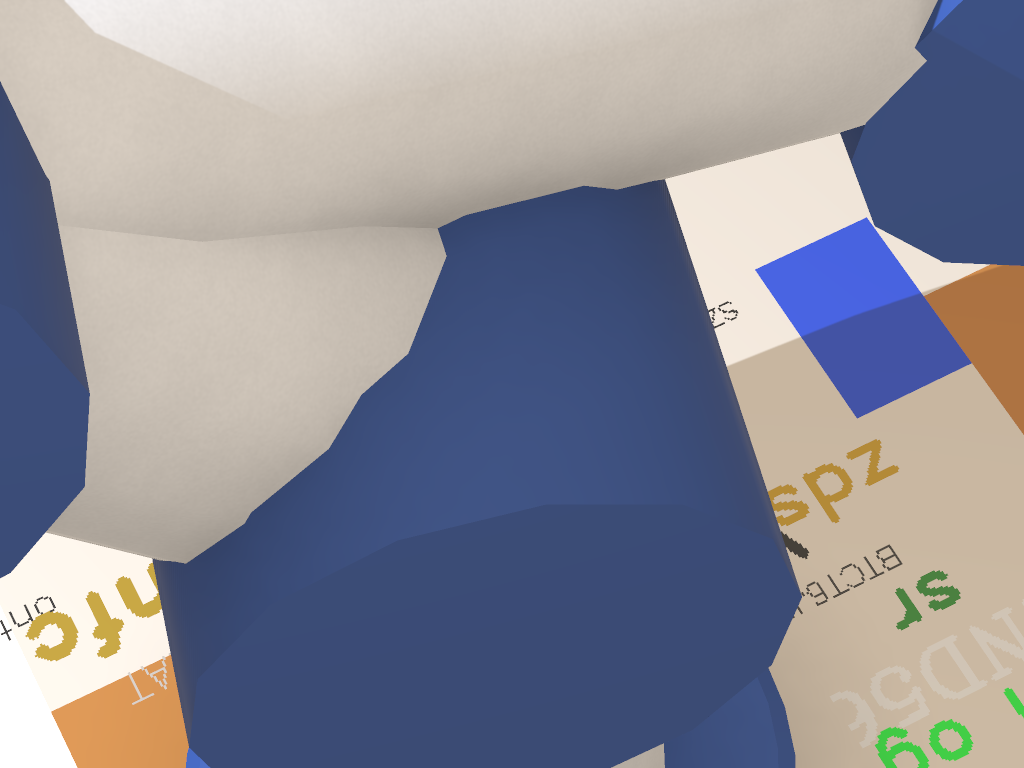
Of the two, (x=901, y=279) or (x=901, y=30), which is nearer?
(x=901, y=30)

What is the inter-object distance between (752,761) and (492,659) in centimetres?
18.5

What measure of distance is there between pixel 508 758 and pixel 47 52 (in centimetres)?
17.3

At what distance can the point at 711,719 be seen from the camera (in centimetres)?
67.7

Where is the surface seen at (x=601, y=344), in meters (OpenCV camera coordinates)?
(0.015, -0.006, 0.485)

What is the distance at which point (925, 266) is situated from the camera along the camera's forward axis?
0.781m

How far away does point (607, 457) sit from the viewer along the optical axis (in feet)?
1.546

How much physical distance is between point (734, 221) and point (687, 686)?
28.4 cm

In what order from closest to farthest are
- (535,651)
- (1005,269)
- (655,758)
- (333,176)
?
(333,176) → (535,651) → (655,758) → (1005,269)

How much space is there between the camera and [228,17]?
440 millimetres

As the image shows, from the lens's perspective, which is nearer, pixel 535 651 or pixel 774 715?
pixel 535 651

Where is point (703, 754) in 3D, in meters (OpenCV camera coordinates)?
(0.043, 0.084, 0.673)

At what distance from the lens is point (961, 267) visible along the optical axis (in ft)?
2.559

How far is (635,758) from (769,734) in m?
0.066

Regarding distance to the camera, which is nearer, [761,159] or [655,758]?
[655,758]

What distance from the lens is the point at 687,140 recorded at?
51.1 cm

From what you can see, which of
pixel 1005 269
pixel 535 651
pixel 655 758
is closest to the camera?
pixel 535 651

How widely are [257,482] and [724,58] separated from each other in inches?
4.24

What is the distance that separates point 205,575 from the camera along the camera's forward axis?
0.485 metres

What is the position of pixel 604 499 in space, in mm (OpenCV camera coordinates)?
(15, 18, 466)

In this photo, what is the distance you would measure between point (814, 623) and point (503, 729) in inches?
8.56

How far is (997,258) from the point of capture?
0.595 meters

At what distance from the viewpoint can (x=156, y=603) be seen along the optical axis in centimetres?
74.2
